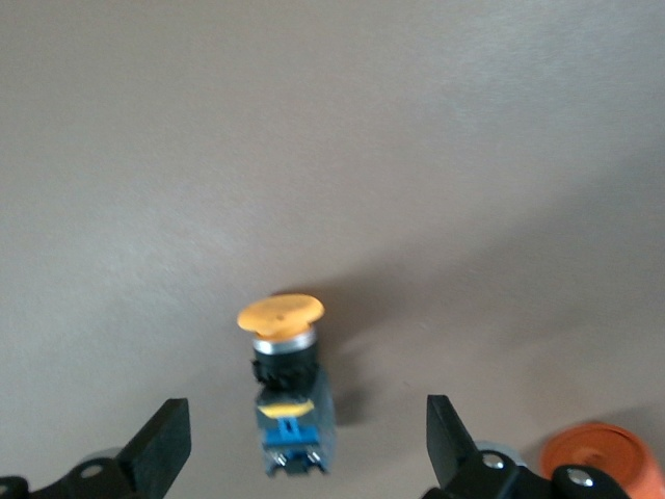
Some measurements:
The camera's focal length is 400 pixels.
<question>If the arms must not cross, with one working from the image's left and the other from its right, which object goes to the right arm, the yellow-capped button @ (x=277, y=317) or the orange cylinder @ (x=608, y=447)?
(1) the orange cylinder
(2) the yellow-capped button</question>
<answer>1</answer>
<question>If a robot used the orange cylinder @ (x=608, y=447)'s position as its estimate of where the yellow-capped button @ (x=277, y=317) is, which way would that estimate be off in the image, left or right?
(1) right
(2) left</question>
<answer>1</answer>
